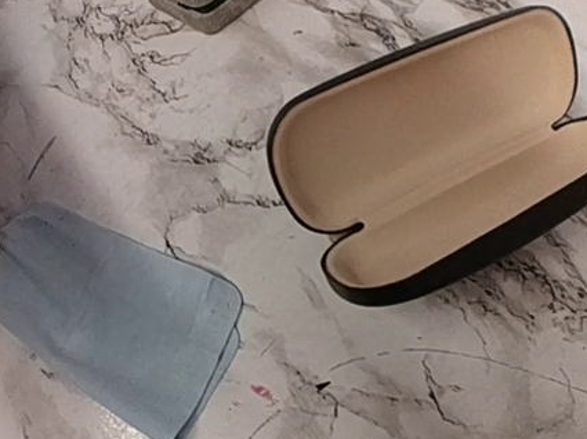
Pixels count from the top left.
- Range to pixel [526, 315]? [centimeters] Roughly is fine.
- ~18 centimeters
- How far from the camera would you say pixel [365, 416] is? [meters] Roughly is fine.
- ~0.17 meters
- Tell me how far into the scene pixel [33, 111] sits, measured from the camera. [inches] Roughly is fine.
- ~10 inches
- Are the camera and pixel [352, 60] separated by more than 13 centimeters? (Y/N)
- Y
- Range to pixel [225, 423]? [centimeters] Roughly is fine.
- ~18 centimeters
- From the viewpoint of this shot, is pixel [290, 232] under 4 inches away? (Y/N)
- N
